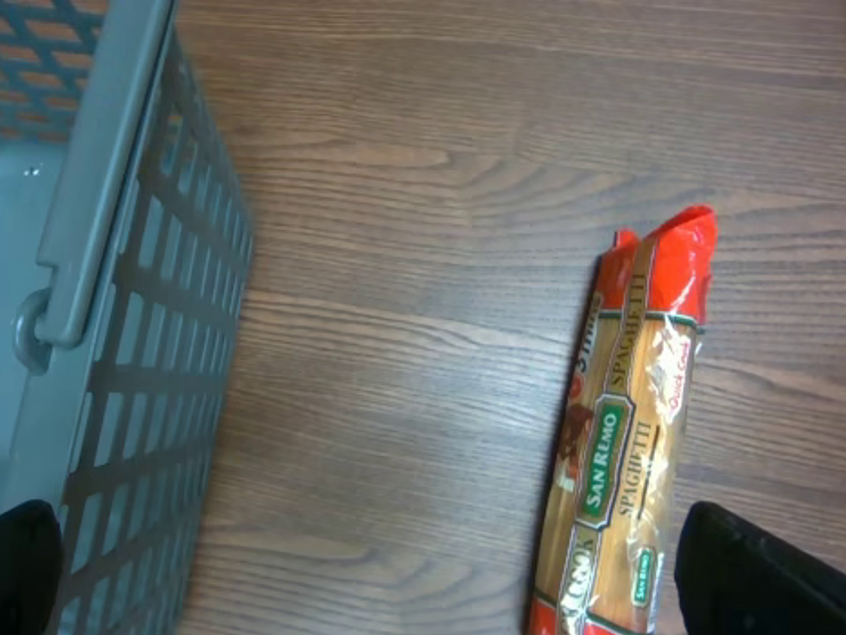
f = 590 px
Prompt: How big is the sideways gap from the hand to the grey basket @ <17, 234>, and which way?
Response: left by 10.3 inches

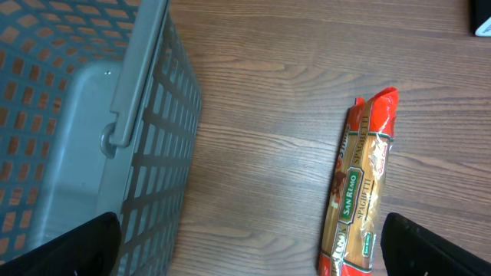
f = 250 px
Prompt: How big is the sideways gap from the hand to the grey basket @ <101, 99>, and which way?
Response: left by 10.3 inches

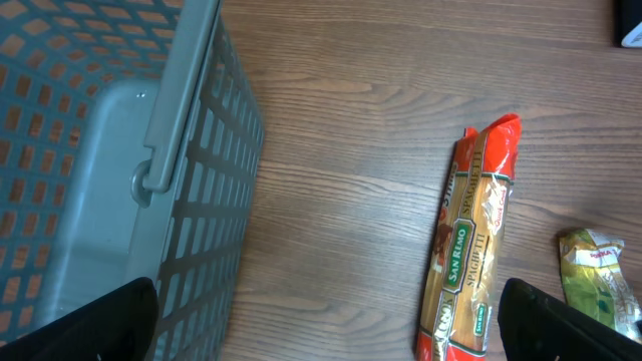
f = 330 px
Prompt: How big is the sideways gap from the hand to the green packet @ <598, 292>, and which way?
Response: right by 11.4 inches

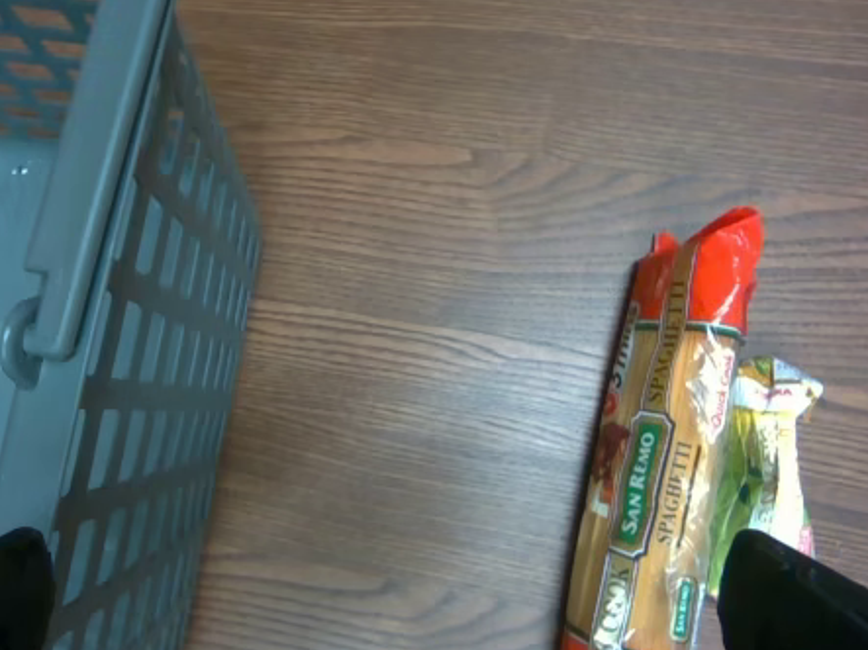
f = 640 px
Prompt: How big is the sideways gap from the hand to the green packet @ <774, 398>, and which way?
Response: right by 8.5 inches

